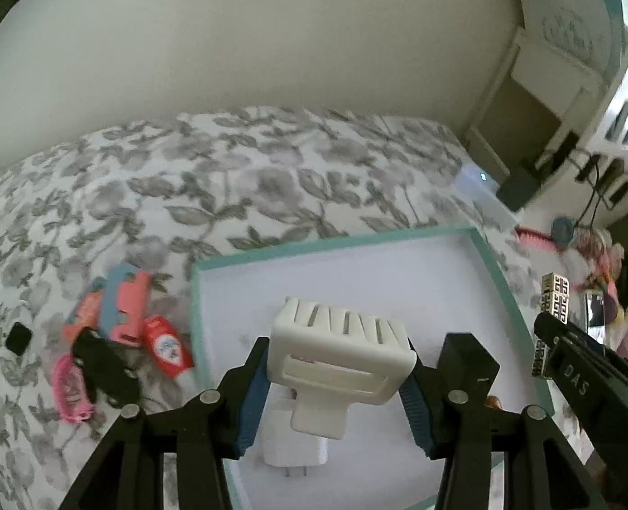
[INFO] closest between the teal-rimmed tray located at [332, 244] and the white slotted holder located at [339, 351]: The white slotted holder.
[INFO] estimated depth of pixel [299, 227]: 27.9 cm.
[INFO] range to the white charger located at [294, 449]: 14.5 cm.
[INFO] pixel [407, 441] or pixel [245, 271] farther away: Pixel [245, 271].
